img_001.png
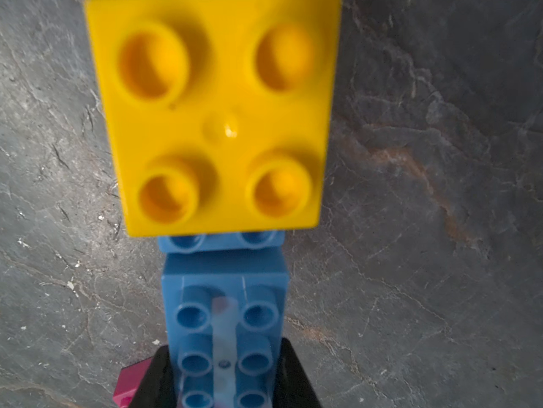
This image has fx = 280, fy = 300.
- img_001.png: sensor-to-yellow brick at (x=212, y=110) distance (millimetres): 40
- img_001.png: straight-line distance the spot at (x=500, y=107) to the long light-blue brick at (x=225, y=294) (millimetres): 160
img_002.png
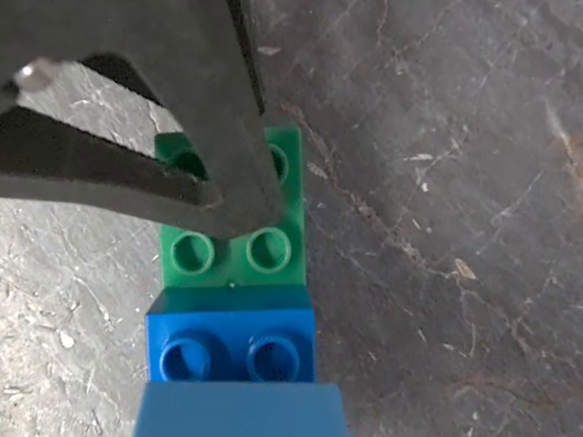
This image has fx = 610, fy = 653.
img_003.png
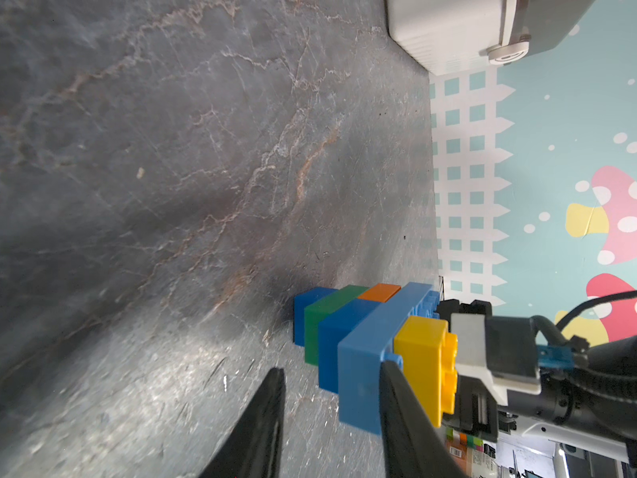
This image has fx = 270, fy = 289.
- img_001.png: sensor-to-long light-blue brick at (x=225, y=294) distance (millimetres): 72
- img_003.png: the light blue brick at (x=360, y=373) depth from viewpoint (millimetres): 99
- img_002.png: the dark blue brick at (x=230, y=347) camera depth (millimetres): 113
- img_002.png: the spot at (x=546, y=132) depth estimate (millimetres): 170
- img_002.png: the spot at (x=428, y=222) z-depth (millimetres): 171
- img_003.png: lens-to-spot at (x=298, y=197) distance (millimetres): 185
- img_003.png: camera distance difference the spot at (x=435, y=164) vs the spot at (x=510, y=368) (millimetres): 498
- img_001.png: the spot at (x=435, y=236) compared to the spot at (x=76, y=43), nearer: spot at (x=76, y=43)
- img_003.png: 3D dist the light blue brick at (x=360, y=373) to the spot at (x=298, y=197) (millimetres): 117
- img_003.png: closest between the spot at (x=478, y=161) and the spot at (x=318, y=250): spot at (x=318, y=250)
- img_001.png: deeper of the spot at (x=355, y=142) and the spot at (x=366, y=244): spot at (x=366, y=244)
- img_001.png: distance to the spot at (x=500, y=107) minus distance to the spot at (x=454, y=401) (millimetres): -88
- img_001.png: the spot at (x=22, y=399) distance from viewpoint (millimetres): 173
